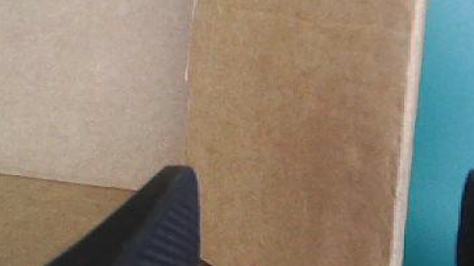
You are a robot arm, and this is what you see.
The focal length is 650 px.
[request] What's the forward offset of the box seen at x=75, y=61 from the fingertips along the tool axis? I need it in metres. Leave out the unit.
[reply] 0.141
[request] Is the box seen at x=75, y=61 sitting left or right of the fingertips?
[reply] left
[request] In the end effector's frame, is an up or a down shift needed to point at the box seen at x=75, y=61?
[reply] down
